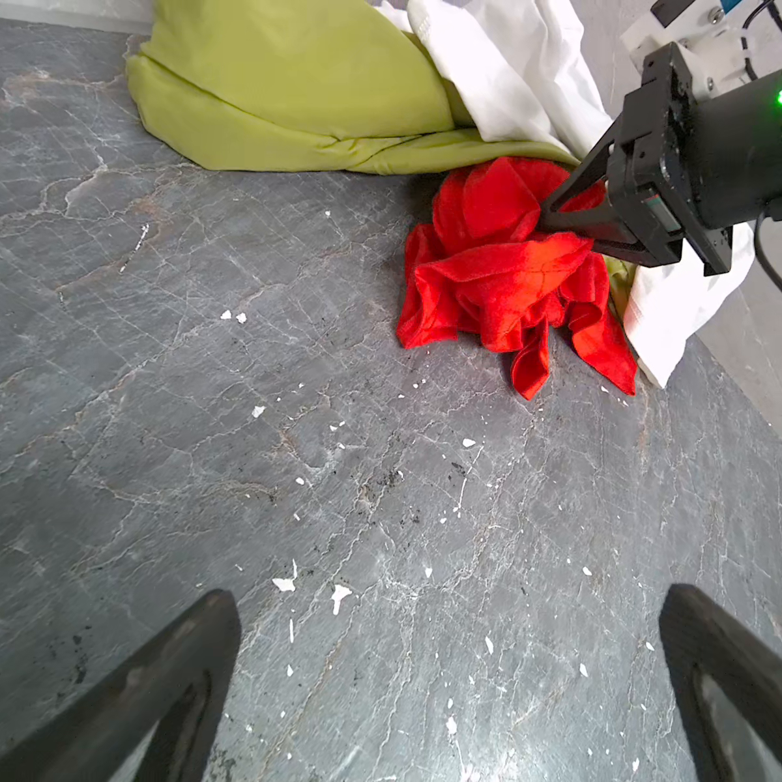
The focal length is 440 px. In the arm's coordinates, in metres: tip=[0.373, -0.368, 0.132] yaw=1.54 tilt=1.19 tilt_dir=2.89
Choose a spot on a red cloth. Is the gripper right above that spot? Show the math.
Red cloth: at (498, 281)
Where the gripper would land: (311, 684)
Offset right in the image: about 0.061 m
Offset up in the image: about 0.189 m
Image right, in the arm's axes = (cos(yaw), sin(yaw)) = (cos(1.54), sin(1.54)) = (0.031, 1.000)
Image up, in the arm's axes = (-sin(yaw), cos(yaw)) = (-1.000, 0.031)
Move = offset right * image right + offset up * image up = 0.061 * (0.031, 1.000) + 0.189 * (-1.000, 0.031) = (-0.187, 0.067) m
Goal = tip + move = (0.373, -0.368) + (-0.187, 0.067) = (0.186, -0.301) m
Distance to move = sqrt((-0.187)^2 + 0.067^2) = 0.199 m
Lined up (within 0.02 m)? 0.199 >= 0.02, so no
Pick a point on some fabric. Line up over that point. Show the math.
Fabric: at (676, 297)
Where the gripper would land: (311, 684)
Offset right in the image: about 0.229 m
Offset up in the image: about 0.249 m
Image right, in the arm's axes = (cos(yaw), sin(yaw)) = (cos(1.54), sin(1.54)) = (0.031, 1.000)
Image up, in the arm's axes = (-sin(yaw), cos(yaw)) = (-1.000, 0.031)
Move = offset right * image right + offset up * image up = 0.229 * (0.031, 1.000) + 0.249 * (-1.000, 0.031) = (-0.242, 0.237) m
Goal = tip + move = (0.373, -0.368) + (-0.242, 0.237) = (0.131, -0.131) m
Distance to move = sqrt((-0.242)^2 + 0.237^2) = 0.339 m
Lined up to begin with (within 0.02 m)? 0.339 >= 0.02, so no
